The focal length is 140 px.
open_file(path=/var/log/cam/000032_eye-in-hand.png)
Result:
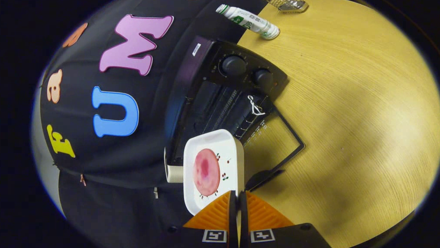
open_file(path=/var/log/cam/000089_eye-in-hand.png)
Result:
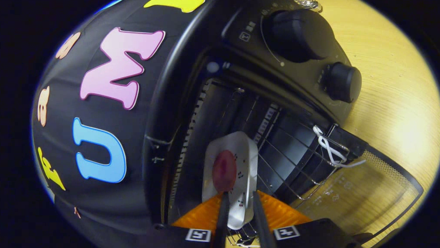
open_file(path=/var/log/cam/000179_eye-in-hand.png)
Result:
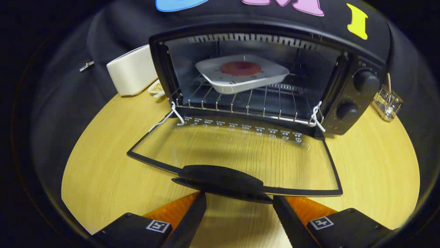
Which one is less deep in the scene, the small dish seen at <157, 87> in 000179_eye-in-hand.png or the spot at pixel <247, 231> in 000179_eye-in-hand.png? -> the spot at pixel <247, 231> in 000179_eye-in-hand.png
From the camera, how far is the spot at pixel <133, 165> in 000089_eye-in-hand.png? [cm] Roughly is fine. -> The camera is 52 cm from the spot at pixel <133, 165> in 000089_eye-in-hand.png.
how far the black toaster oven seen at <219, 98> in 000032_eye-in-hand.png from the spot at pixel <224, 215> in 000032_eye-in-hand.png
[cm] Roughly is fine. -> Roughly 35 cm in a straight line.
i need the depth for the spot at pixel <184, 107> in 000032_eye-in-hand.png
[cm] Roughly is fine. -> That's 24 cm.
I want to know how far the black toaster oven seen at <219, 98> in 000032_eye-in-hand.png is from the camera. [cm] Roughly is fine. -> 40 cm, roughly.
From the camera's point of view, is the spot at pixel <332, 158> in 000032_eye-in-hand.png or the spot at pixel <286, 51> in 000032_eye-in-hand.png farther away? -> My answer is the spot at pixel <286, 51> in 000032_eye-in-hand.png.
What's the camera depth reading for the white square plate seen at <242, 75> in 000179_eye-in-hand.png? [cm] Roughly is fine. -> That's 23 cm.
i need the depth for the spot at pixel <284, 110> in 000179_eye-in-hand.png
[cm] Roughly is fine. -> I'd estimate 20 cm.
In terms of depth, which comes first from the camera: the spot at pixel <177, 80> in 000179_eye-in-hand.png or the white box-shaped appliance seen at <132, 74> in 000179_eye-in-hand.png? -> Closer: the spot at pixel <177, 80> in 000179_eye-in-hand.png
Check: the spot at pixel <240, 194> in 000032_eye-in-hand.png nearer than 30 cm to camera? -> yes
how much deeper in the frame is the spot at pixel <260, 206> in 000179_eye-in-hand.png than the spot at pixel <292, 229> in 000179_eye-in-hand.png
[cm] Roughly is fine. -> Around 8 cm deeper.
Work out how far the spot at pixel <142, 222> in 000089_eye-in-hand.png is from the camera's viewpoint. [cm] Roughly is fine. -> Somewhere near 42 cm.
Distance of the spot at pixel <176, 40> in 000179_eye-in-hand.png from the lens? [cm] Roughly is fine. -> 15 cm.
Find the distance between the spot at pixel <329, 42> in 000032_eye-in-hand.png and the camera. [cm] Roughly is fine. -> The spot at pixel <329, 42> in 000032_eye-in-hand.png sits about 18 cm away.
